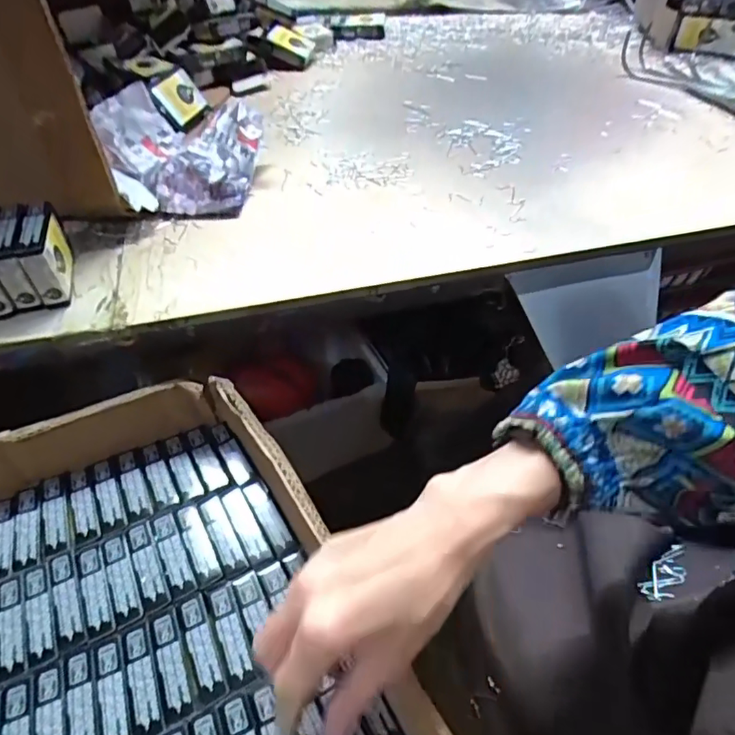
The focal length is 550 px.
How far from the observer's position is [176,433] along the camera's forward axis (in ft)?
1.595

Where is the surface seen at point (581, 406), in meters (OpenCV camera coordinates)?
(0.117, 0.021, 0.297)

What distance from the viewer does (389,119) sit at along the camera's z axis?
68.4 cm

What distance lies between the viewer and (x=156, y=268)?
47.9cm

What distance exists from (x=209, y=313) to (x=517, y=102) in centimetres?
62.9

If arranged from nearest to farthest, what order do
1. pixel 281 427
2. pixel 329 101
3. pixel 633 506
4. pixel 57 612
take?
1. pixel 633 506
2. pixel 57 612
3. pixel 329 101
4. pixel 281 427

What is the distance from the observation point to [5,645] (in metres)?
0.372

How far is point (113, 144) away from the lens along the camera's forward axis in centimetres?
55.4

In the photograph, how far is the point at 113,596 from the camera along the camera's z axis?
393 mm

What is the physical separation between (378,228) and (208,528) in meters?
0.333

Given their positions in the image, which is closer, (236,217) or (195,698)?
(195,698)

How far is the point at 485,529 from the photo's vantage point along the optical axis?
0.892 feet

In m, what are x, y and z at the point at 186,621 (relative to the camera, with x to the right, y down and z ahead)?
(-0.127, 0.178, 0.382)

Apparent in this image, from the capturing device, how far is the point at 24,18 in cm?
38.4

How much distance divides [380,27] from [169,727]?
0.913 m

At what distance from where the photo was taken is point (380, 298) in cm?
47.2

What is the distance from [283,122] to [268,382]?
0.395 metres

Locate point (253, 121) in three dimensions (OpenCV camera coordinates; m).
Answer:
(-0.115, -0.249, 0.553)

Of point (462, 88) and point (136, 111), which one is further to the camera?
point (462, 88)

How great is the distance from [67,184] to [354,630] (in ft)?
1.488

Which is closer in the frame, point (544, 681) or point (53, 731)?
point (53, 731)

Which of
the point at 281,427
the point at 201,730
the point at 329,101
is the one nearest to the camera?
the point at 201,730

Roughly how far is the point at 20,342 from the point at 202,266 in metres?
0.153
